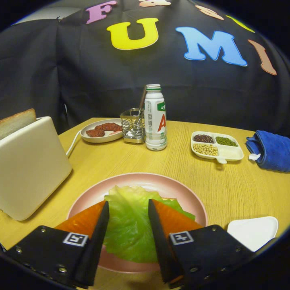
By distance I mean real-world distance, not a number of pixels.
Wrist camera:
Operator: what is distance between the spot at pixel (154, 119) and the spot at pixel (127, 69)
Roughly is fine. Say it as you would aloud.
Robot: forty-eight centimetres
Operator: what is distance between the cream toaster near (24, 176) and the pink plate near (186, 194)
Roughly is fine. Say it as you would aloud.
Robot: twenty-eight centimetres
Operator: what is distance between the green lettuce leaf near (128, 230) and the white bottle near (156, 118)
Roughly is fine. Say it as you would aloud.
Robot: twenty-eight centimetres
Operator: what is distance between the spot at pixel (93, 100) and the spot at pixel (140, 212)
Roughly is fine. Say it as you would aloud.
Robot: seventy-eight centimetres
Operator: what is distance between the spot at pixel (109, 178) and the spot at pixel (102, 117)
Roughly is fine. Say it as you would aloud.
Robot: sixty-three centimetres
Operator: Is the white bottle near (156, 118) farther from the camera than the green lettuce leaf near (128, 230), or is it the other way around?
Robot: the white bottle
